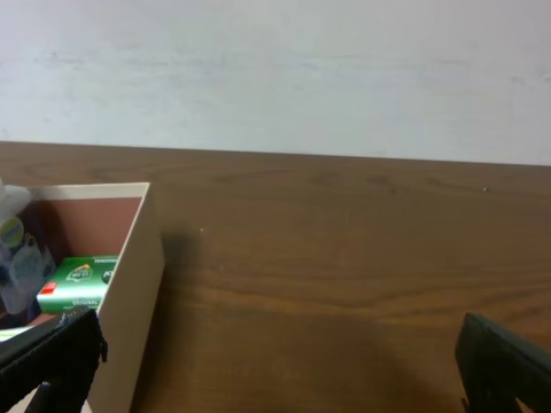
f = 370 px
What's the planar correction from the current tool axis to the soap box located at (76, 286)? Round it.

0.16 meters to the left / 0.12 meters down.

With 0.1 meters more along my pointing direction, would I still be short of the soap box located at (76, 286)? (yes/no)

Yes.

